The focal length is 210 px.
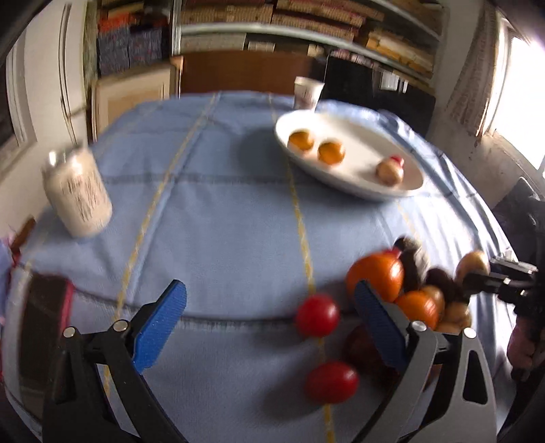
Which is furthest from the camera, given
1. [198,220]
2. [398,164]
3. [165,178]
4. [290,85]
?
[290,85]

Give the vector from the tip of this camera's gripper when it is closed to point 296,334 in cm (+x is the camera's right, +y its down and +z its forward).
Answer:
(2.0, 4.6, 0.7)

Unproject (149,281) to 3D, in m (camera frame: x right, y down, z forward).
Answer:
(-0.100, 0.047, 0.149)

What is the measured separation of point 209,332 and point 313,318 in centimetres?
7.3

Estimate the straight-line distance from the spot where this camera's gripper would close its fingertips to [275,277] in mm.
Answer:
40

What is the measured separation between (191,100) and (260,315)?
565 millimetres

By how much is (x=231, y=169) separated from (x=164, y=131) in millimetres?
195

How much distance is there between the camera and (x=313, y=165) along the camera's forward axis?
0.754 feet

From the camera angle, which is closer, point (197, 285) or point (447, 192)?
point (197, 285)

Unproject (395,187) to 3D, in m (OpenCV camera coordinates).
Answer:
(0.190, -0.056, 0.272)

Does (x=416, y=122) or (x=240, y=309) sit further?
(x=416, y=122)

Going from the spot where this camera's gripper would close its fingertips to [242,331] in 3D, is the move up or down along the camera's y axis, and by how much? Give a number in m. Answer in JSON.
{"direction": "down", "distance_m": 0.041}

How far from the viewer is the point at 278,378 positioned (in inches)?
4.48

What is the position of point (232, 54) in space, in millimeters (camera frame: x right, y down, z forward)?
(-219, -1004, 920)

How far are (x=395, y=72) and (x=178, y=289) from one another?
5.597 feet

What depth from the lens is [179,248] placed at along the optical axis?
0.575 feet

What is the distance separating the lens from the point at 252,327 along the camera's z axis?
0.139m

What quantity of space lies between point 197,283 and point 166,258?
39 millimetres

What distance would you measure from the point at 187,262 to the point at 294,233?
103mm

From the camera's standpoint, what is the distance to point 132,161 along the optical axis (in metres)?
0.257

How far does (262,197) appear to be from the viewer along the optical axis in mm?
232

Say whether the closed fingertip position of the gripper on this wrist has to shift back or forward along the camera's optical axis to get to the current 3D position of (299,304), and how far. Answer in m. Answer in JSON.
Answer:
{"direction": "forward", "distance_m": 0.024}

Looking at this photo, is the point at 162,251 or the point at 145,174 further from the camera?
the point at 145,174

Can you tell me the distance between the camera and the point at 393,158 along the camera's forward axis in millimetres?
295

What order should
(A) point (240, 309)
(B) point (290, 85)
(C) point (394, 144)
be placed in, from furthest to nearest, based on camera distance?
(B) point (290, 85) → (C) point (394, 144) → (A) point (240, 309)

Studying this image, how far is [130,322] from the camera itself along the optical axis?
66 millimetres

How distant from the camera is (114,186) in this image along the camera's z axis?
218 mm
